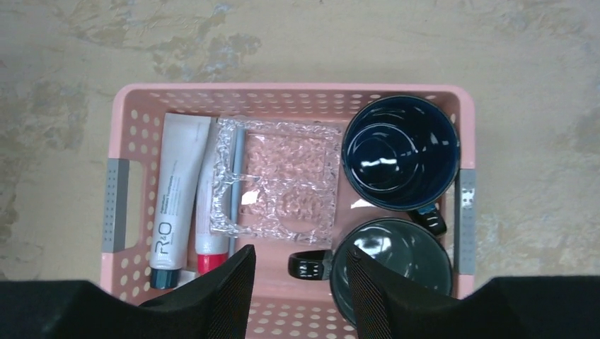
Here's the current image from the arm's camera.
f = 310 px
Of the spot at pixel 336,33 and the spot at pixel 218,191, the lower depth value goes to the spot at pixel 218,191.
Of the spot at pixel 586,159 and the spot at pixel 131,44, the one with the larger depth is the spot at pixel 131,44.
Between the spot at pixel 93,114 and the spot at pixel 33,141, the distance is 81 millimeters.
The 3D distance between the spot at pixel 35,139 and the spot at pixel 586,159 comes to 601 millimeters.
